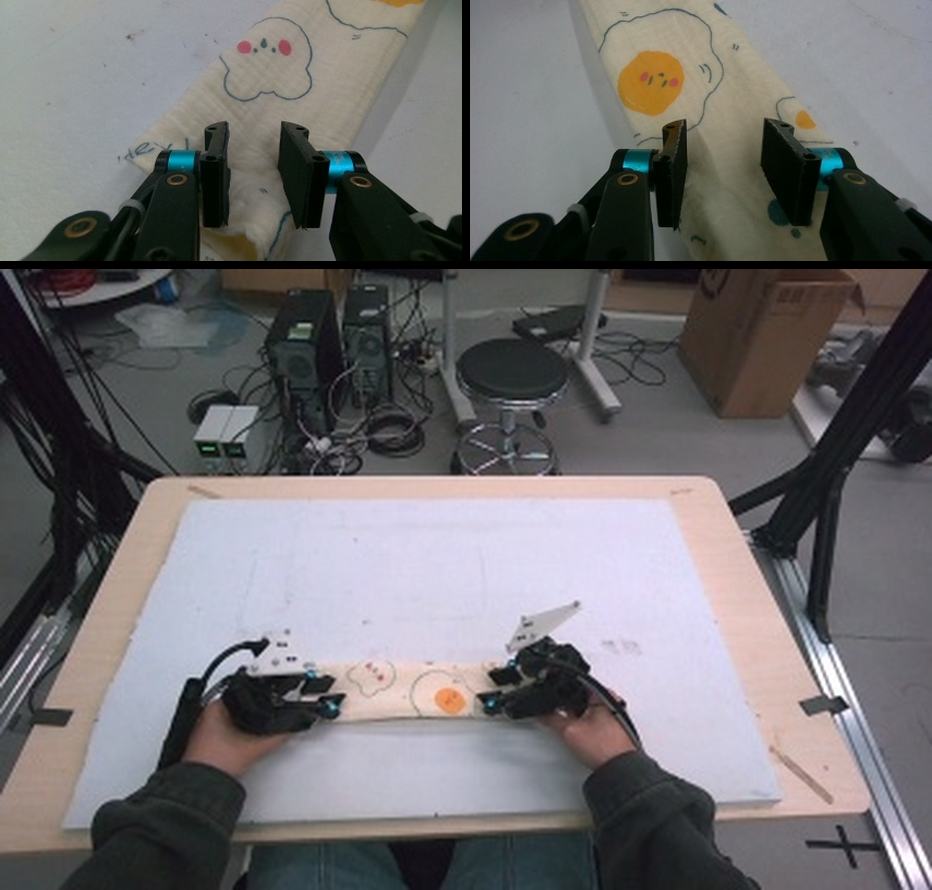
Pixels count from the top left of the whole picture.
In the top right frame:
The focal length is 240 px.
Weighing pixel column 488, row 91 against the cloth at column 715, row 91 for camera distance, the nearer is the cloth at column 715, row 91.
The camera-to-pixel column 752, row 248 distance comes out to 7.9cm.
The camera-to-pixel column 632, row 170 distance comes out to 7.5cm.
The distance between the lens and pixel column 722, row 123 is 10.4cm.
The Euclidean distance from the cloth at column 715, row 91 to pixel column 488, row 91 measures 15.6cm.
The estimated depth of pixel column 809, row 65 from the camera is 13.3cm.
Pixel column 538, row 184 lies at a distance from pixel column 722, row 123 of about 10.2cm.
